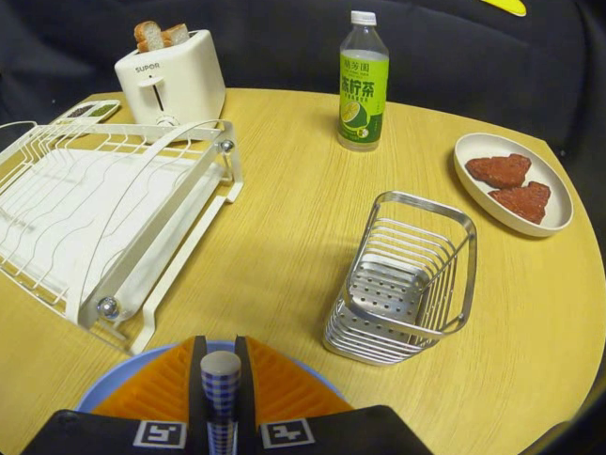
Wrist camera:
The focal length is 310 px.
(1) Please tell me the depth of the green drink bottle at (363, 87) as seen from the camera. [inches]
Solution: 13 inches
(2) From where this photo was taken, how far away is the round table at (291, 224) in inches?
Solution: 13 inches
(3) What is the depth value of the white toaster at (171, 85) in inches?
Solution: 13 inches
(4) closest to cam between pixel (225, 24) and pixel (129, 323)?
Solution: Pixel (129, 323)
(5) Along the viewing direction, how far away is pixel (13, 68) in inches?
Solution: 21 inches
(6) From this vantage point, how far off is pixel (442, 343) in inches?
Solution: 9 inches
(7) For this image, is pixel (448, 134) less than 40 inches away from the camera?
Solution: Yes
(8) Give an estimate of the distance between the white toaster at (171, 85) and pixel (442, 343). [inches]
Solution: 18 inches
